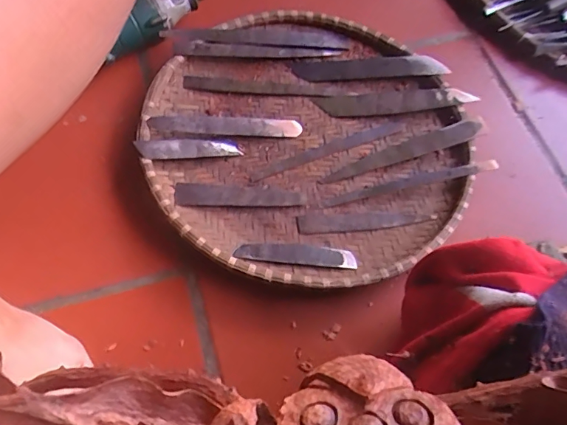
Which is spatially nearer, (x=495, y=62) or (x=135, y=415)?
(x=135, y=415)

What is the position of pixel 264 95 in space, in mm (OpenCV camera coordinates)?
(-21, -132, 520)

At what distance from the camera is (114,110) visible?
50.3 centimetres

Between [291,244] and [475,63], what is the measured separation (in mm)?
321

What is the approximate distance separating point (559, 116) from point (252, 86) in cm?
34.9

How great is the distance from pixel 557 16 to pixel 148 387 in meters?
0.643

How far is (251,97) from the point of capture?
1.689 feet

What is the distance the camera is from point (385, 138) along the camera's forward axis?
496 mm

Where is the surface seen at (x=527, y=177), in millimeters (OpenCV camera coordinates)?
(255, -37, 483)

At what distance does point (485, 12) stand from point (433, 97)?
14.8 cm

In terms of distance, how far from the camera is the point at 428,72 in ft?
1.702

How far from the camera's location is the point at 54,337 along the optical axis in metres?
0.389

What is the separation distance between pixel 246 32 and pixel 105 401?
479 millimetres

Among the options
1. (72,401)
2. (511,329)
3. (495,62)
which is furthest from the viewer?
(495,62)

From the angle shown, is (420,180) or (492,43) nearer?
(420,180)

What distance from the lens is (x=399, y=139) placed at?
49.9cm

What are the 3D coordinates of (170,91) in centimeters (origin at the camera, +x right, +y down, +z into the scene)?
(-12.3, -13.2, 50.5)

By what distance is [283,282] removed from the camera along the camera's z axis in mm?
404

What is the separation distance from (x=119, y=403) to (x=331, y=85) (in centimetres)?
45.4

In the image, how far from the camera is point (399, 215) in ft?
1.504

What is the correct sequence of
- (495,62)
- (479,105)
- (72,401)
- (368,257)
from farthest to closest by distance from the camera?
(495,62), (479,105), (368,257), (72,401)

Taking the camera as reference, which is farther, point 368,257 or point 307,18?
point 307,18

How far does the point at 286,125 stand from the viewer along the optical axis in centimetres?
49.6
